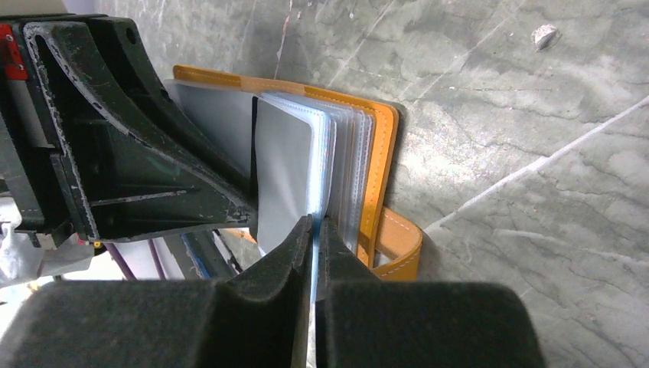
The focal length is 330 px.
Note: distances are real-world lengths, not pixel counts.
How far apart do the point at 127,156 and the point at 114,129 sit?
0.047 feet

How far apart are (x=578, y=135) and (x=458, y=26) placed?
0.161 ft

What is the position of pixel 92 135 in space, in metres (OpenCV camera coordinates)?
(-0.111, -0.022, 0.154)

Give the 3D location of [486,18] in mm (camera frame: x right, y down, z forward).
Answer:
(47, -50, 100)

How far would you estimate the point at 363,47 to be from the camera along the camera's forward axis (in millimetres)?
137

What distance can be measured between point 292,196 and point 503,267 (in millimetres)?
89

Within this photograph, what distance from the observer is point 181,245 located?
0.37m

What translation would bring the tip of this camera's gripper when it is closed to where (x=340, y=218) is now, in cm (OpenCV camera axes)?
(1.0, -0.3, -0.6)

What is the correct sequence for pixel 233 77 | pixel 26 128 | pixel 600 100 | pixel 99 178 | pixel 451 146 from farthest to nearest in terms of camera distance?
pixel 233 77 → pixel 99 178 → pixel 26 128 → pixel 451 146 → pixel 600 100

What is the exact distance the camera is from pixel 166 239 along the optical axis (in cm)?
41.7

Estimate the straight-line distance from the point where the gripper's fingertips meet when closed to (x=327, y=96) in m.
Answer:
0.06

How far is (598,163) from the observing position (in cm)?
8.6

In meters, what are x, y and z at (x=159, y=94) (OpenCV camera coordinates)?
(-0.088, -0.045, 0.170)

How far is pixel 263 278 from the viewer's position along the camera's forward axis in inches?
3.13

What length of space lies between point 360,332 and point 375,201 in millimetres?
110

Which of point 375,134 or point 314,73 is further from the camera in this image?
point 314,73

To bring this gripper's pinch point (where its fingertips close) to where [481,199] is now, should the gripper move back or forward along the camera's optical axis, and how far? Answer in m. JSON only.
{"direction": "back", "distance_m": 0.038}

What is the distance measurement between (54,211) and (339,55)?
0.15 metres

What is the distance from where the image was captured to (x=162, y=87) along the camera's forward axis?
0.18m

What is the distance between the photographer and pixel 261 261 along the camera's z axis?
9.3cm

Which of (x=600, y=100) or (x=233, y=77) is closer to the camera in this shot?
(x=600, y=100)

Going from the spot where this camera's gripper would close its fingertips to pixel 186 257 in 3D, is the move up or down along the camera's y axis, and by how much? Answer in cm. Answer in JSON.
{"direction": "down", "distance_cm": 6.5}

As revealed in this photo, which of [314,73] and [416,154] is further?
[314,73]

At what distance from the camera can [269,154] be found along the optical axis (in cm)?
16.3

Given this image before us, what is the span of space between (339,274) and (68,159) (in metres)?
0.14

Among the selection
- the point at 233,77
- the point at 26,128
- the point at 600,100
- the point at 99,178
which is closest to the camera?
the point at 600,100

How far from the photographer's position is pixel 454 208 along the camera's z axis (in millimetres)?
119
